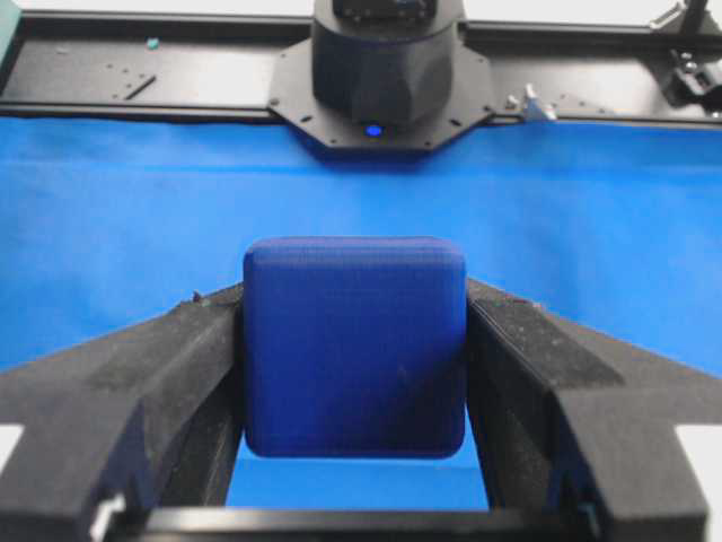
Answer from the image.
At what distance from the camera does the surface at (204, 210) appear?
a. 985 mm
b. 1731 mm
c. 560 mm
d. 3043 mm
c. 560 mm

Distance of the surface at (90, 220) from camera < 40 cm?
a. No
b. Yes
a. No

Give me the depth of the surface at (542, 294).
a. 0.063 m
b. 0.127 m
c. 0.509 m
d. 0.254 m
c. 0.509 m

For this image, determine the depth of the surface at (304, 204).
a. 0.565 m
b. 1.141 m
a. 0.565 m

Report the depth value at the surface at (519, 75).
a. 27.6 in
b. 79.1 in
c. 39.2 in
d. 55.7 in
a. 27.6 in

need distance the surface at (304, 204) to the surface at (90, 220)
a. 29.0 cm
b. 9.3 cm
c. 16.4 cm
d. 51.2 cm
c. 16.4 cm

